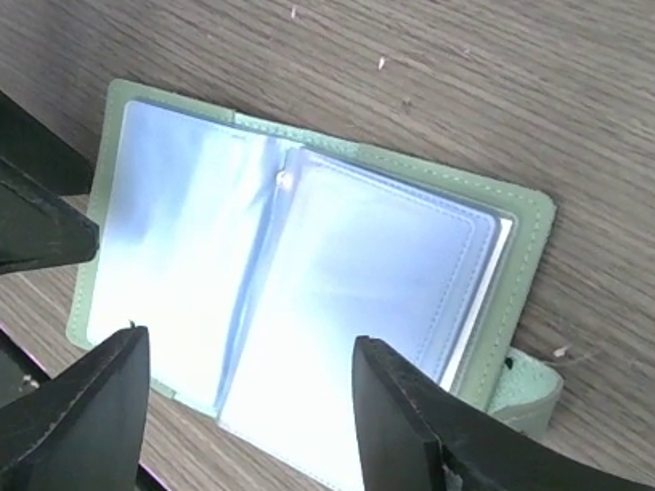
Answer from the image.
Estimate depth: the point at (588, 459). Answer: Roughly 19 centimeters.
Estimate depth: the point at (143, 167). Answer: Roughly 24 centimeters.
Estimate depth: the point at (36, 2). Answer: Roughly 27 centimeters.
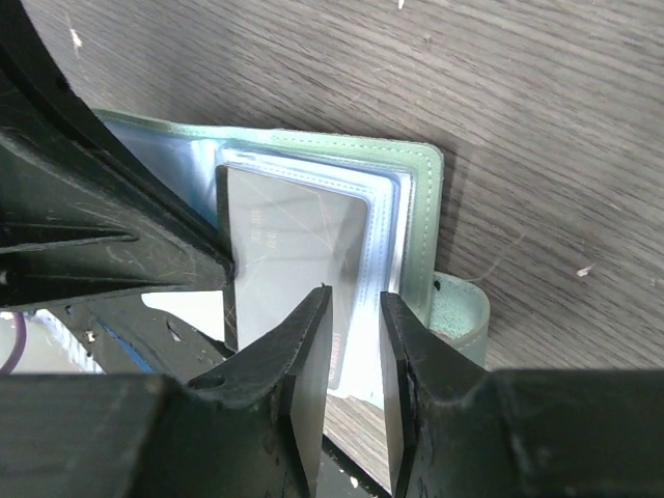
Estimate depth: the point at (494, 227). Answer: Roughly 13 centimeters.
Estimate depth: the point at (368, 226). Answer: Roughly 15 centimeters.
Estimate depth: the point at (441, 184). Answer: Roughly 13 centimeters.
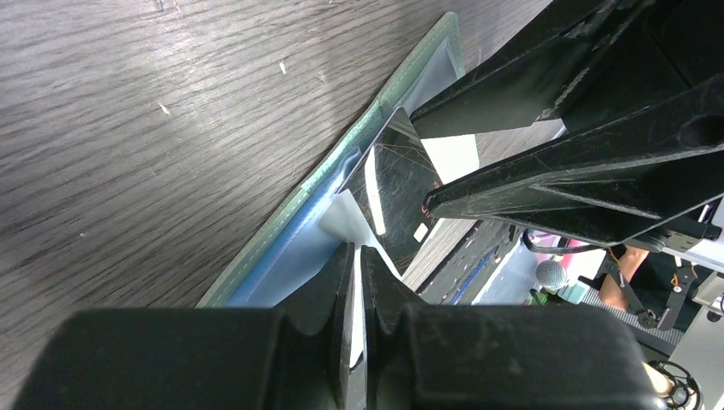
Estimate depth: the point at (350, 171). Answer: Roughly 14 centimeters.
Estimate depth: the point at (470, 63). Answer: Roughly 19 centimeters.
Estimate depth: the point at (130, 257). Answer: Roughly 9 centimeters.
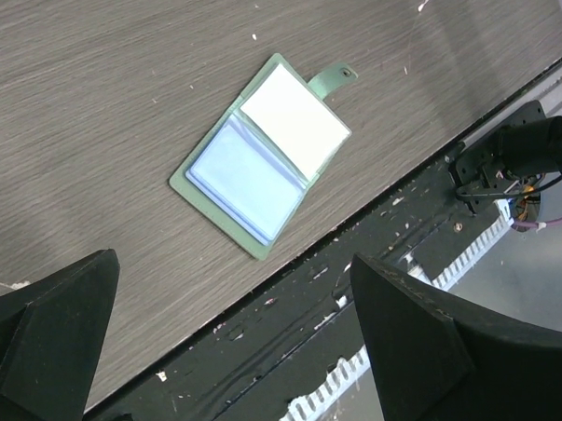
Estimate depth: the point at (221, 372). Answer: Roughly 32 centimeters.
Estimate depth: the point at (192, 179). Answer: Roughly 31 centimeters.
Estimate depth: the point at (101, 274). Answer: Roughly 13 centimeters.
